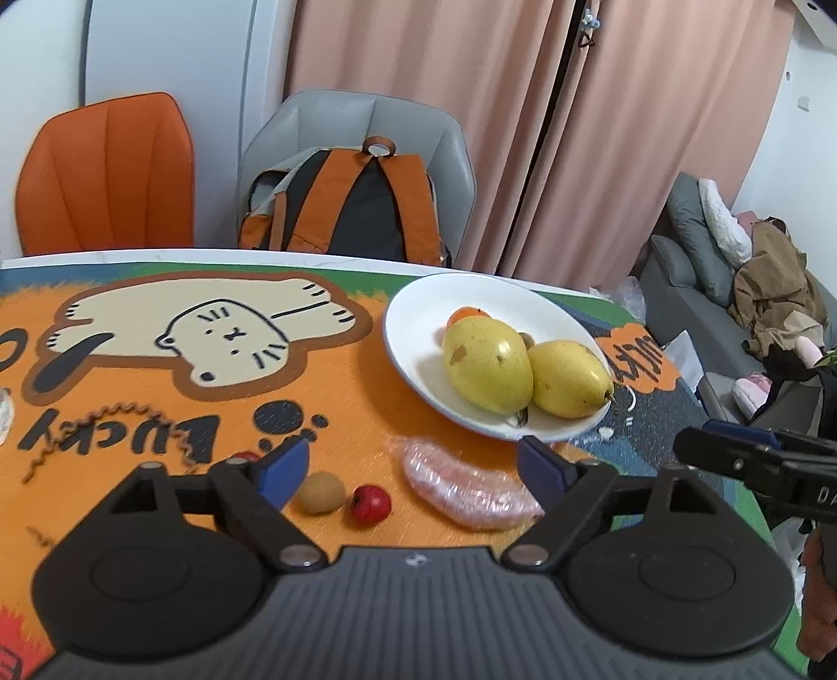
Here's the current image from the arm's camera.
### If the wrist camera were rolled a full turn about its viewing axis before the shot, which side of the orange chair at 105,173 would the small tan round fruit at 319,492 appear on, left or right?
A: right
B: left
A

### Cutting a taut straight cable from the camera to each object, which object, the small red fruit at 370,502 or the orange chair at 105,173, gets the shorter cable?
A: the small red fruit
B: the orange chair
A

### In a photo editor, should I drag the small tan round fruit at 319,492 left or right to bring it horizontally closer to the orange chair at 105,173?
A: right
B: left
B

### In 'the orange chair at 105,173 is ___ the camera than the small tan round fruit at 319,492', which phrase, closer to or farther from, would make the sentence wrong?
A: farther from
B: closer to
B

